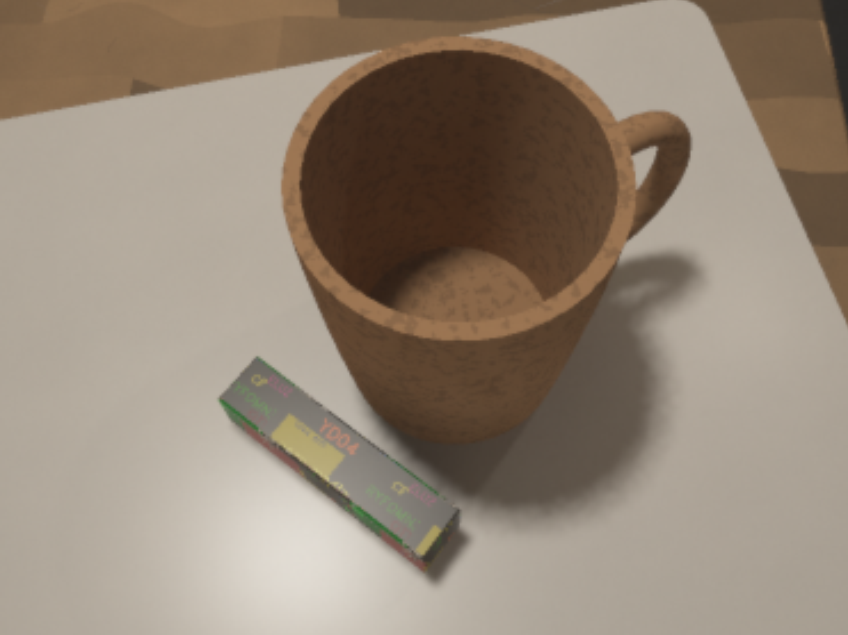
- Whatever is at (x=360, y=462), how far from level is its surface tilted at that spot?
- 0 degrees.
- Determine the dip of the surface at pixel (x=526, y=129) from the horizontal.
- 87 degrees.
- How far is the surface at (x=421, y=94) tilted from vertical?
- 2 degrees.
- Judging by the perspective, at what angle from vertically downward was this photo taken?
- 24 degrees.
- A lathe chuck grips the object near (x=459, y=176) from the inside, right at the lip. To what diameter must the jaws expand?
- 77 mm.
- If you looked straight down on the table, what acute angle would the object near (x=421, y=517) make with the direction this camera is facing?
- 50 degrees.
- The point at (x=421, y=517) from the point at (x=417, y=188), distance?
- 100 mm.
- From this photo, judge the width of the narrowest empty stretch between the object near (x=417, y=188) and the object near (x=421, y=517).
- 10 mm.
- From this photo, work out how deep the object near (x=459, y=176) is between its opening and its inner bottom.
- 99 mm.
